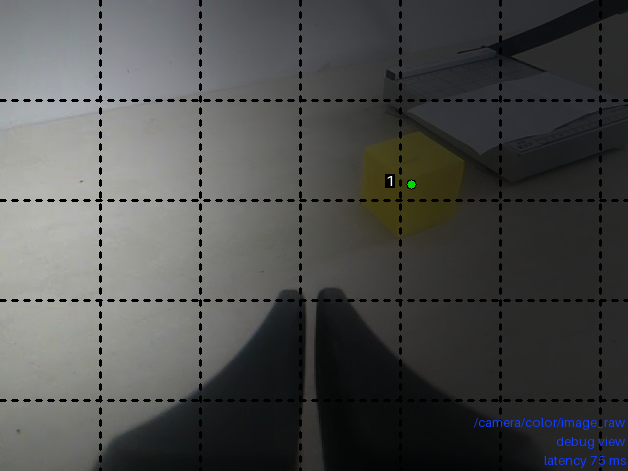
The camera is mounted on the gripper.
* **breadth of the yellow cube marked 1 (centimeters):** 9
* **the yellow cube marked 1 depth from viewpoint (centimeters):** 37
